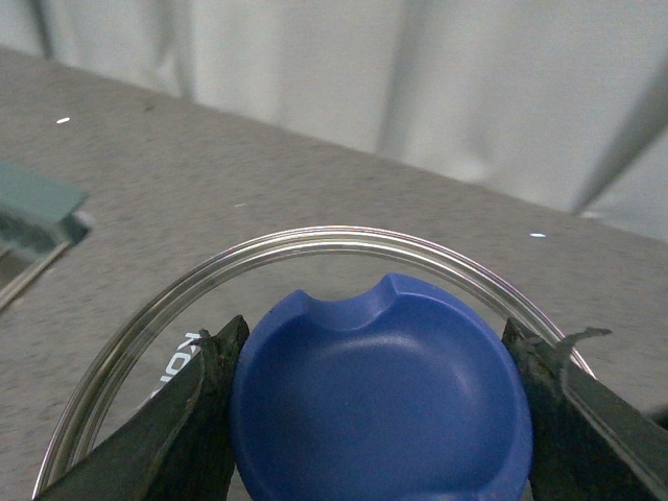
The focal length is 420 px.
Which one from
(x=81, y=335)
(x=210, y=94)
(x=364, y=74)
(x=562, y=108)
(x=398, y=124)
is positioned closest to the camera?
(x=81, y=335)

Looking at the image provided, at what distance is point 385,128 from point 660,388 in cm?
29.2

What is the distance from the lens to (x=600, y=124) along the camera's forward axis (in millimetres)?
312

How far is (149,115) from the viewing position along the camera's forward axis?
16.57 inches

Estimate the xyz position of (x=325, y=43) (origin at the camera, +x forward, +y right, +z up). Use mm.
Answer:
(342, -7, 176)

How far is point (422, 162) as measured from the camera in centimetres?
40.6

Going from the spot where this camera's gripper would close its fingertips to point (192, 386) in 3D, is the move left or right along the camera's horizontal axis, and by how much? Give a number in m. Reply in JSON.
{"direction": "left", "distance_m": 0.036}

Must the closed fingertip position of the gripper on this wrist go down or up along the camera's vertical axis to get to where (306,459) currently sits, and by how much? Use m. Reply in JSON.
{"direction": "down", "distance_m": 0.021}

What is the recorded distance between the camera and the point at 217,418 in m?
0.077

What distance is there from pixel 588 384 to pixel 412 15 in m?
0.323

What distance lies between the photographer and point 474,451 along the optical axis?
80 millimetres

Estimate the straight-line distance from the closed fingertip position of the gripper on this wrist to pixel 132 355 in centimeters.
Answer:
8.3

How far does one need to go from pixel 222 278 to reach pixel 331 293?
15.0 centimetres

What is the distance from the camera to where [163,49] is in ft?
1.363

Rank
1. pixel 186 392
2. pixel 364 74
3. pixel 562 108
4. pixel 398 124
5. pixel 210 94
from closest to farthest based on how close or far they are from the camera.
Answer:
pixel 186 392 < pixel 562 108 < pixel 364 74 < pixel 398 124 < pixel 210 94

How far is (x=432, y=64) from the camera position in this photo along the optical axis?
0.341 m

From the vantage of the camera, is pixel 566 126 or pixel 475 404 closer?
pixel 475 404

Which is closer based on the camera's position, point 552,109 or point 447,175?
point 552,109

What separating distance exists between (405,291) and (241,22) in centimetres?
35.2

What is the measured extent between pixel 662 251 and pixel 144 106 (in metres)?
0.509

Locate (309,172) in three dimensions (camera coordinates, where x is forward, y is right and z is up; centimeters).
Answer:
(38.1, -2.2, 7.7)

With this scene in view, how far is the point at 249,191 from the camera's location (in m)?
0.358

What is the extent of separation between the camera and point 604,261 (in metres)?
0.342

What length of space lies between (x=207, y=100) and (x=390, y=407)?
423 millimetres

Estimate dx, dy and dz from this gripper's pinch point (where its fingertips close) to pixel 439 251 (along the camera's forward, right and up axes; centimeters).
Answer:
(5.4, 3.0, 2.1)

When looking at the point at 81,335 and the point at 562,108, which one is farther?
the point at 562,108

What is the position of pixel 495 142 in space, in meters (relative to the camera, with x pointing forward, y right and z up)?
(0.358, 0.140, 0.099)
